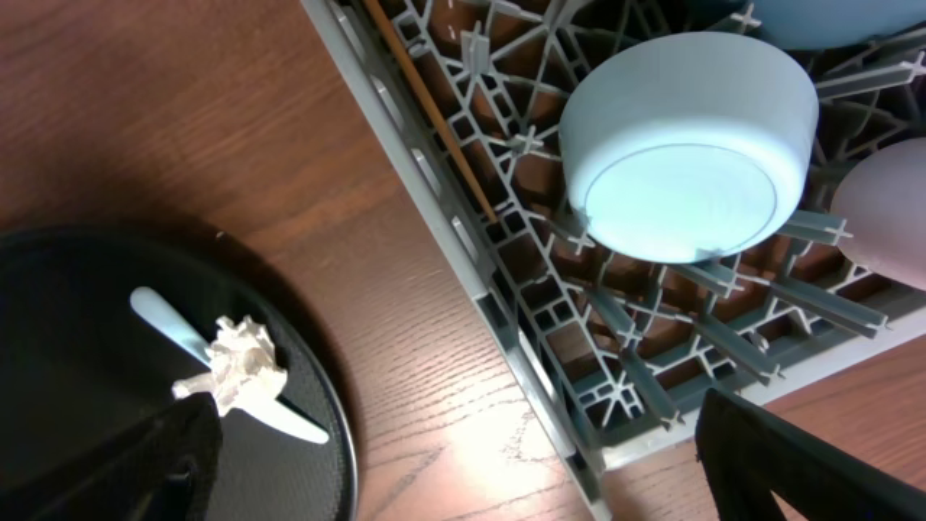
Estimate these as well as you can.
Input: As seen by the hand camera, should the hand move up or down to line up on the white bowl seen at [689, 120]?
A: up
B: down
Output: A
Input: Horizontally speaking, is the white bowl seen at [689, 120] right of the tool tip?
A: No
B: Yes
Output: B
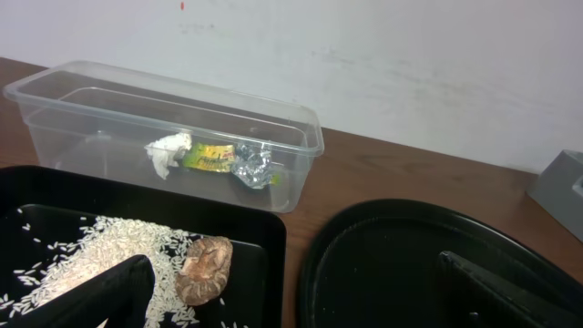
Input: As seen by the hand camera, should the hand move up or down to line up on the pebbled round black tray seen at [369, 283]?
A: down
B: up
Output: A
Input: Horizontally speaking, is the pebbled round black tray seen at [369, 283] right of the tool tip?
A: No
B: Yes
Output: B
